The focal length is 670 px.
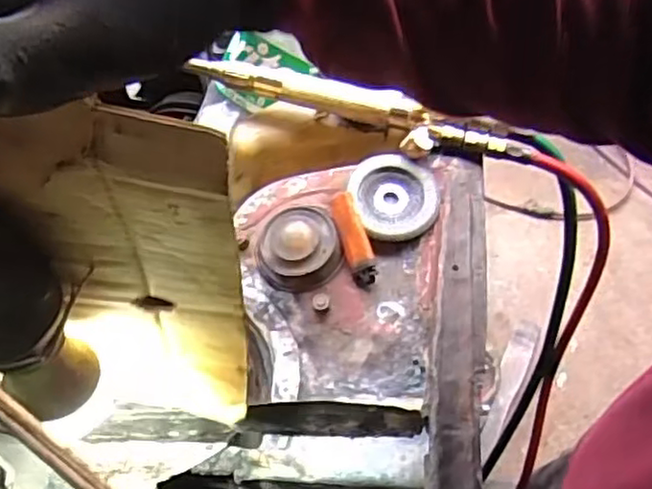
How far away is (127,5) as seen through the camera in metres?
0.23

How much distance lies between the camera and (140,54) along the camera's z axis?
23.0 cm

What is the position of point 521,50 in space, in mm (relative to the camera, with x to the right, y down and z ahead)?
(95, -95, 326)

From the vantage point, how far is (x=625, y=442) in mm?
393

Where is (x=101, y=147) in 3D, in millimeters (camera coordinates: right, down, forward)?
(-81, -35, 242)

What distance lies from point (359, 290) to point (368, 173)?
10.9 cm

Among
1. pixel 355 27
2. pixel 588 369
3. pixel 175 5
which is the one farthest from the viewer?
pixel 588 369

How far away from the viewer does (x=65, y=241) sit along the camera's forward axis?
304 millimetres

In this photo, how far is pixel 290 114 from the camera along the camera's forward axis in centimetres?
65.7

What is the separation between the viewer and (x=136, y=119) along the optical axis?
230 millimetres

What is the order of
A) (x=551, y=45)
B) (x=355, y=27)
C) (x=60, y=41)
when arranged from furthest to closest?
(x=551, y=45), (x=355, y=27), (x=60, y=41)

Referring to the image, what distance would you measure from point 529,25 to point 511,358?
1373 mm

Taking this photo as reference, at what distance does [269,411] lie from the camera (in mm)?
492

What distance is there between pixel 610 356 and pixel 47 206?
1591 millimetres

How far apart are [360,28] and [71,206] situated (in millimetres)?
142

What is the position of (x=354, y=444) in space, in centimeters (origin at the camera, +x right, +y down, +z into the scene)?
(2.2, 15.9, 53.2)

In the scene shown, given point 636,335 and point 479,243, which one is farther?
point 636,335

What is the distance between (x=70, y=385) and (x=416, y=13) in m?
0.26

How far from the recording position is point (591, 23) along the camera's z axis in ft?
1.05

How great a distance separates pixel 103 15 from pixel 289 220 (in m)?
0.36

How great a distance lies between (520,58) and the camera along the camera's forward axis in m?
0.33

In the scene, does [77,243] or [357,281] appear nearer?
[77,243]
